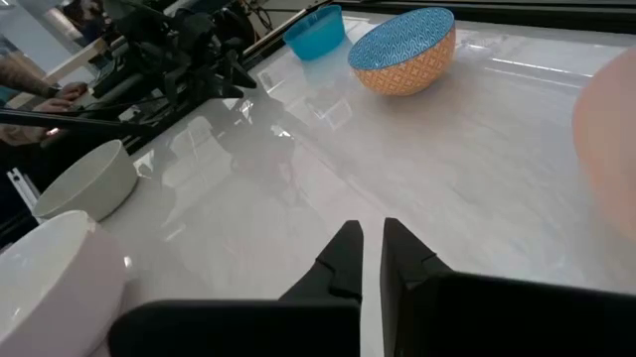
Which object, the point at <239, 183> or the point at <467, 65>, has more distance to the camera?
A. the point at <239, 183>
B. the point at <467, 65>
A
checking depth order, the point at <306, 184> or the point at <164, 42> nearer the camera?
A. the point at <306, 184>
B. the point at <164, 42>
A
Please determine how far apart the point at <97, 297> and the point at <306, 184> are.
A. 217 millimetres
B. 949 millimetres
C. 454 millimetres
A
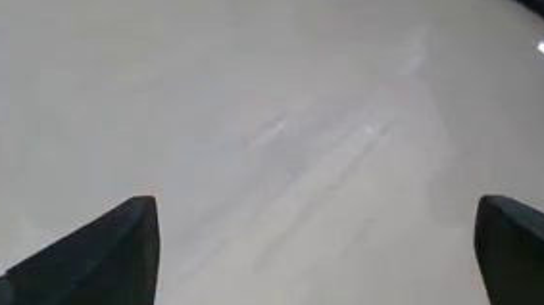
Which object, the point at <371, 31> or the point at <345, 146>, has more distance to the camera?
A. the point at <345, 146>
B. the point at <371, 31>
B
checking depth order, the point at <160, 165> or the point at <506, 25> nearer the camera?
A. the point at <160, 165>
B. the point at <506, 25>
A
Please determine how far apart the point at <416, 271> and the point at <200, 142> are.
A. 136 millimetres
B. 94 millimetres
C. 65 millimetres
A
